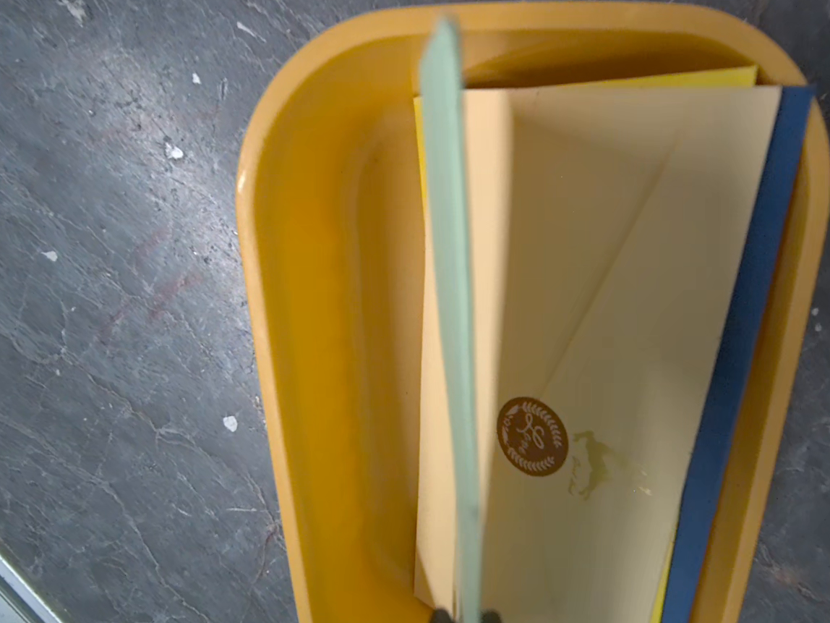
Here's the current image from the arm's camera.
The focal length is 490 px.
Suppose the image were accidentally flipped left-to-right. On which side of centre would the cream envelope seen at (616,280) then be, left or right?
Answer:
Left.
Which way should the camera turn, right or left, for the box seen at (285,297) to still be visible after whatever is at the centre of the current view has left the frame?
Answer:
Left.
